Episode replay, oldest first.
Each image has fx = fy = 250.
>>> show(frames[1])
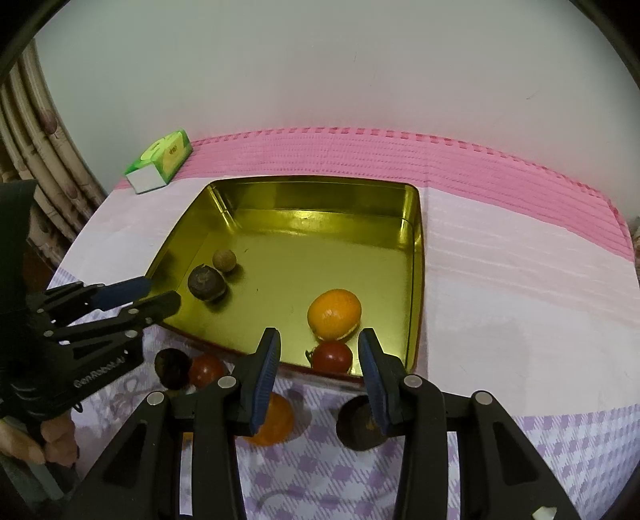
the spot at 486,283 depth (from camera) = 20 centimetres
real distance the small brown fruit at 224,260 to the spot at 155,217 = 22 centimetres
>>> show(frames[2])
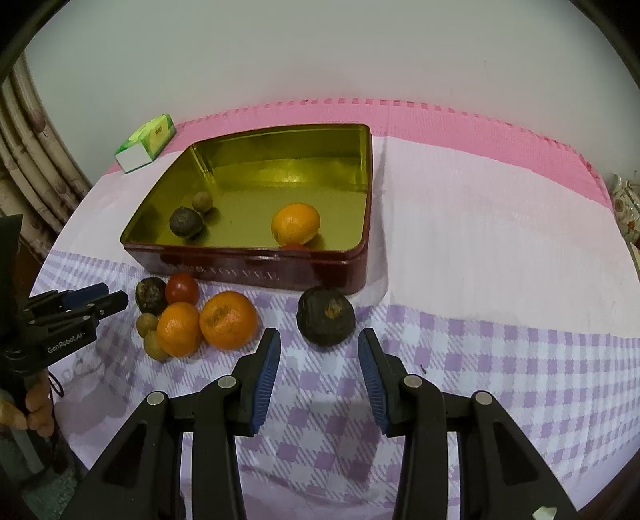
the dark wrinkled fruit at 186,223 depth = 23 centimetres
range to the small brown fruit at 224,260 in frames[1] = 23 centimetres
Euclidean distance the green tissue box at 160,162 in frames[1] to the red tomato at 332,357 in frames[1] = 45 centimetres
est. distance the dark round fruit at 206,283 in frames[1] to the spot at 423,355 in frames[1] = 20 centimetres
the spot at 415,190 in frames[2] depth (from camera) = 23 centimetres
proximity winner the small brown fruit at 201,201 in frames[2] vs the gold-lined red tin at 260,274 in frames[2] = the gold-lined red tin
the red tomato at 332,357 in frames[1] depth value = 16 centimetres
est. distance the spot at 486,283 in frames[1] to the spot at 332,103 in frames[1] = 37 centimetres
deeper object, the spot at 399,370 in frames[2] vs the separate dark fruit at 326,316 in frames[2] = the separate dark fruit at 326,316 in frames[2]
